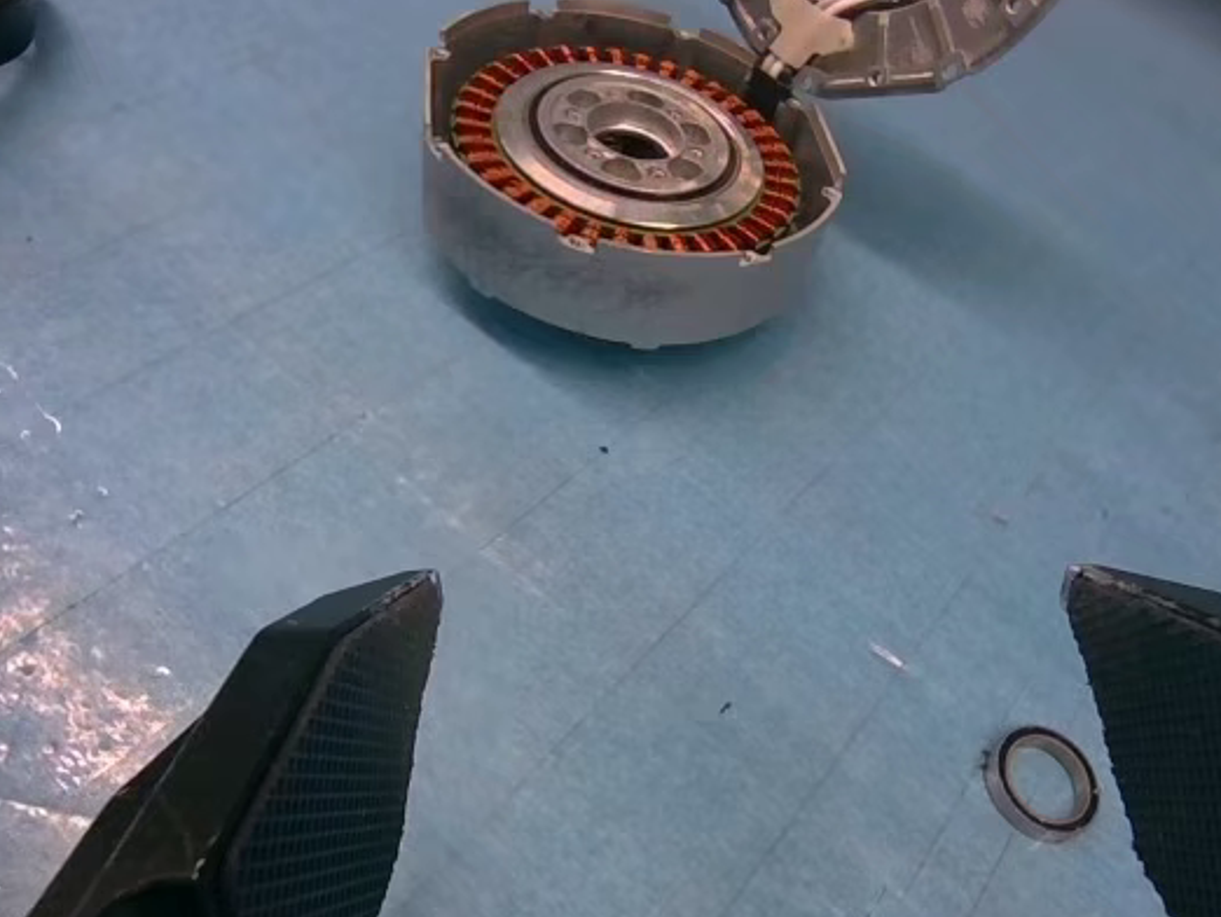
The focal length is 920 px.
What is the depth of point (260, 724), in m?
0.068
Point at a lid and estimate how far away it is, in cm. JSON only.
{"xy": [857, 15], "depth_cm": 23.7}
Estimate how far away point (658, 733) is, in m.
0.176
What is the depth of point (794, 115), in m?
0.246
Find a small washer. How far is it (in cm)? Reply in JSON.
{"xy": [1023, 817], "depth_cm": 17.9}
